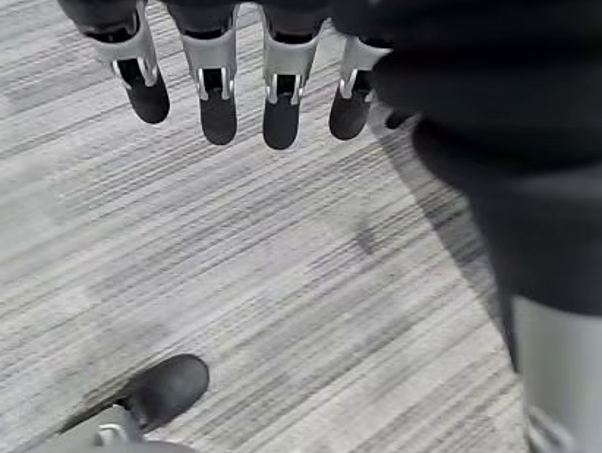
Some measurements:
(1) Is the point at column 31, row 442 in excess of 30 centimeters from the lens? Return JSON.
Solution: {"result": true}
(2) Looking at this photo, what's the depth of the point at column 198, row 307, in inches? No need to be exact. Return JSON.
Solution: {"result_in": 23}
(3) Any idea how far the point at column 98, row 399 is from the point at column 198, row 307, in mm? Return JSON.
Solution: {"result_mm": 158}
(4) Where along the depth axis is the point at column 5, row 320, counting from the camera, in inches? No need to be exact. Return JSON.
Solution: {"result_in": 21}
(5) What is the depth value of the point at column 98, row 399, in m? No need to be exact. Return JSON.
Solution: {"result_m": 0.54}
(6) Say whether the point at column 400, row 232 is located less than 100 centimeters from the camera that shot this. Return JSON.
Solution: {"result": true}
